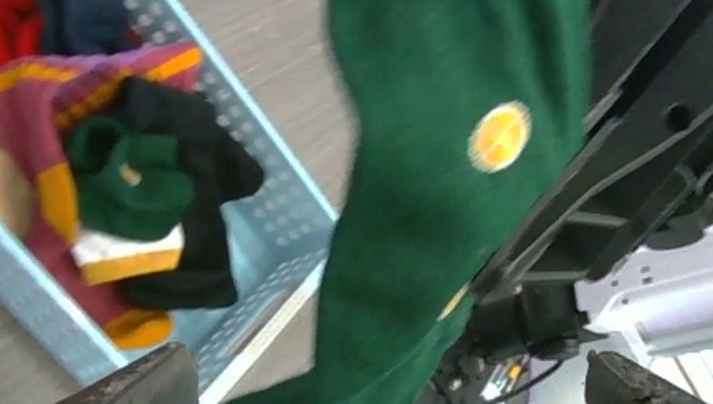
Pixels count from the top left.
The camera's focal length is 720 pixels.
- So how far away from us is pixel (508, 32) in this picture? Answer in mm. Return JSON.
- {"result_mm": 175}
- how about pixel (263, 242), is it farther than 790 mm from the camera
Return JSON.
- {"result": false}
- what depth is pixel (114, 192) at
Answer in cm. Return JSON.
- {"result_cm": 43.8}
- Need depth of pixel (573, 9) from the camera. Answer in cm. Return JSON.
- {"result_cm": 17.5}
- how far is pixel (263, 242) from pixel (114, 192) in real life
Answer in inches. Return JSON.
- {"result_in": 7.0}
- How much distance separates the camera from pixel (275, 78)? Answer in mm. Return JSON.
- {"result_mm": 687}
